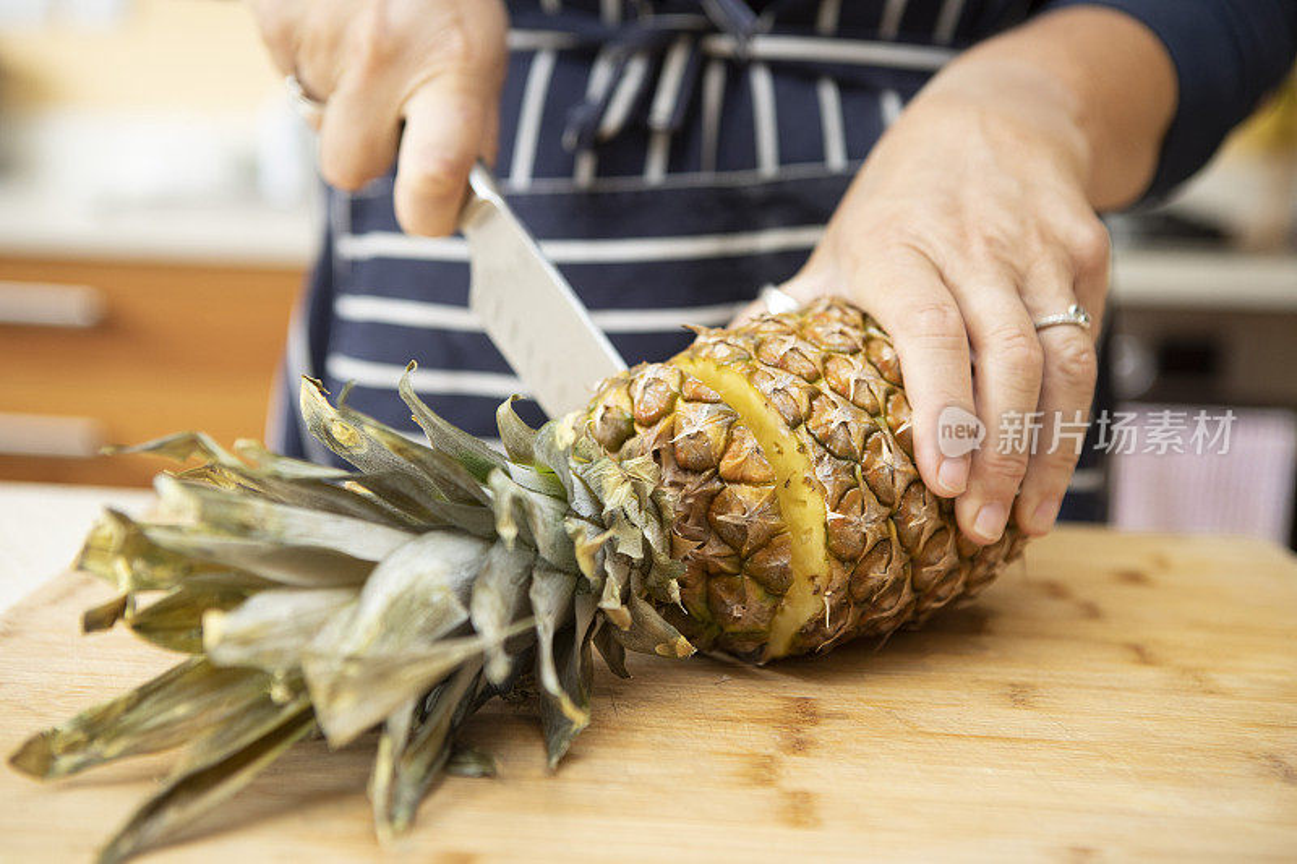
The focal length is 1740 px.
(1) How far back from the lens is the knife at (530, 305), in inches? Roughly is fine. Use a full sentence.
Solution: Along the camera's viewing axis, the knife at (530, 305) is 24 inches out.
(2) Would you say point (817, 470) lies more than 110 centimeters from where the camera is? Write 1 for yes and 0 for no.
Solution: 0
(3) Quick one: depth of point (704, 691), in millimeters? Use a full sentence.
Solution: The camera sees point (704, 691) at a depth of 533 millimeters.
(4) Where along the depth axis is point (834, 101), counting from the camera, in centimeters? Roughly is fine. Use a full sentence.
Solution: Along the camera's viewing axis, point (834, 101) is 72 centimeters out.
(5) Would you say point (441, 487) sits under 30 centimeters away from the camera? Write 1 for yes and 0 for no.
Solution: 0
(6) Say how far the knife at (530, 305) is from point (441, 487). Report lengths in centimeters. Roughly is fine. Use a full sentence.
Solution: Measured in 3D, the distance from the knife at (530, 305) to point (441, 487) is 15 centimeters.
